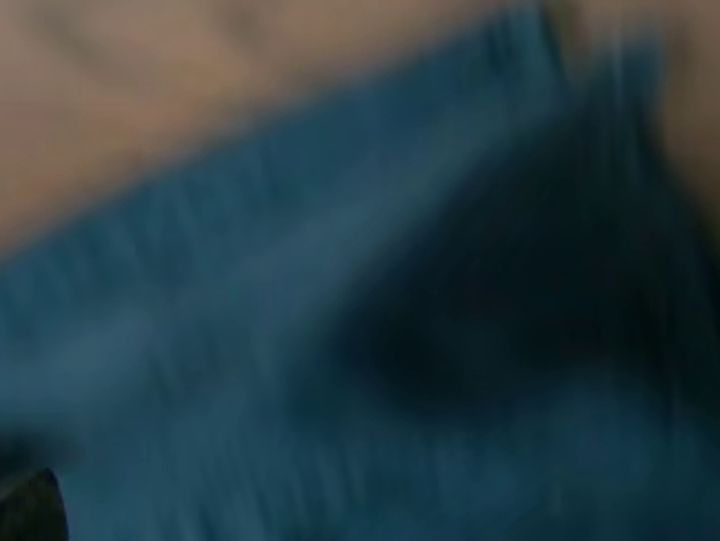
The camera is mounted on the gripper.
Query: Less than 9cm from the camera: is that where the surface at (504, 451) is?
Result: no
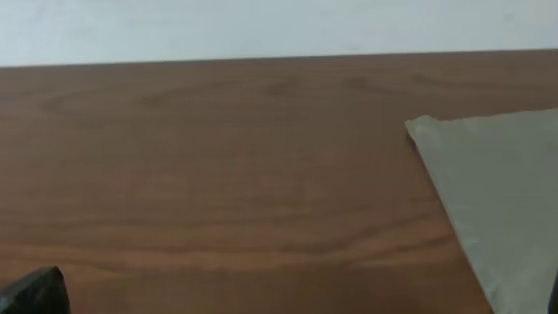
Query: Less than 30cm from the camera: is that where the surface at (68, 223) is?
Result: no
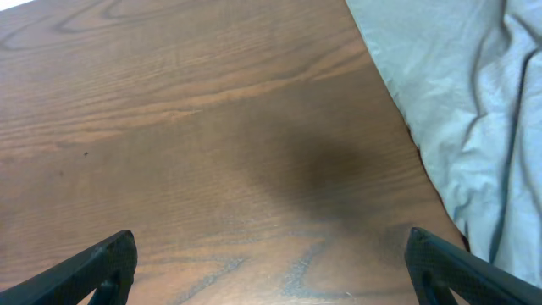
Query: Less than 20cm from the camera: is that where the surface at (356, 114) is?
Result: no
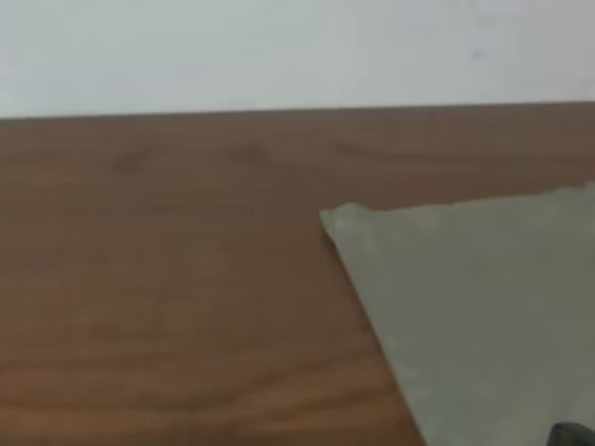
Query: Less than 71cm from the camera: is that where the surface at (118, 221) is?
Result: yes
